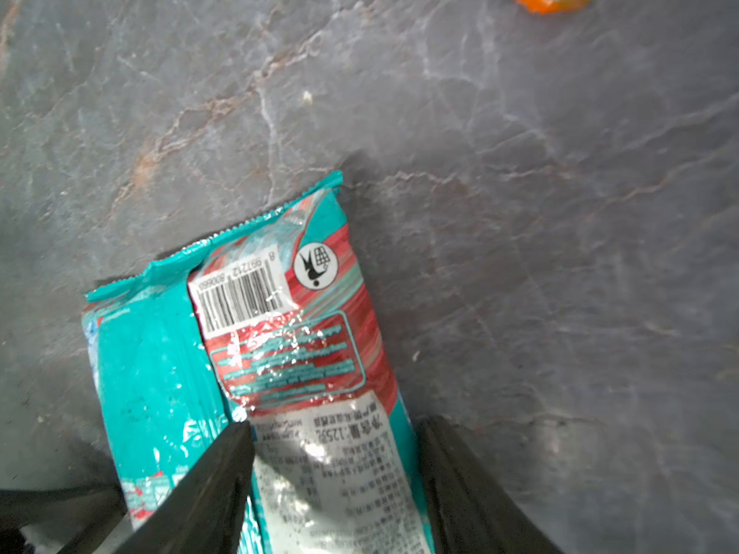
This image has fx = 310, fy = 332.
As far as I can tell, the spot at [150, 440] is eleven centimetres from the camera.
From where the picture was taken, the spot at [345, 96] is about ten centimetres away.
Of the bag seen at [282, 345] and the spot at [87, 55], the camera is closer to the bag seen at [282, 345].
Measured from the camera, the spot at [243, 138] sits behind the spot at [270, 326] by two centimetres.
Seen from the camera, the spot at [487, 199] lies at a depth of nine centimetres.
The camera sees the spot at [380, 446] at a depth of nine centimetres.
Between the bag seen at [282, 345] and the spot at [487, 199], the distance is seven centimetres.
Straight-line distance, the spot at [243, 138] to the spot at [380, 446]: eleven centimetres.
